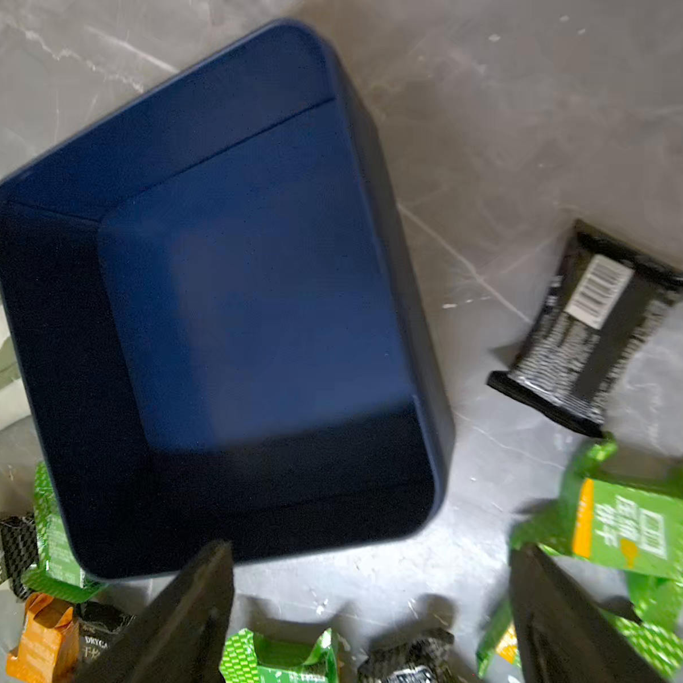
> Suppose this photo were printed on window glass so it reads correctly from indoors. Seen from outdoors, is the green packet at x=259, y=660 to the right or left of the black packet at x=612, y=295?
right
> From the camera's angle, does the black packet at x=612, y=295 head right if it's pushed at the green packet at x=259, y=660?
no
